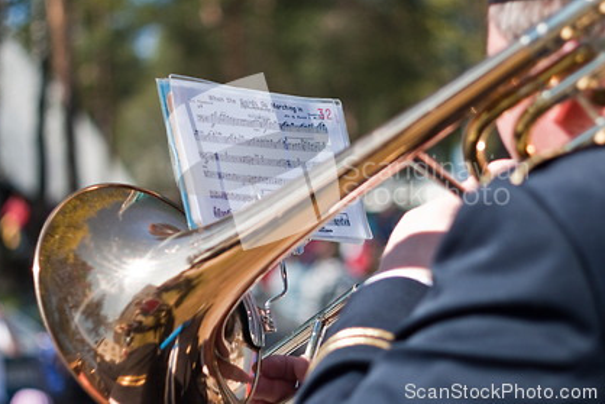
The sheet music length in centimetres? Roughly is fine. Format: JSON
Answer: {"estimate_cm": 18}
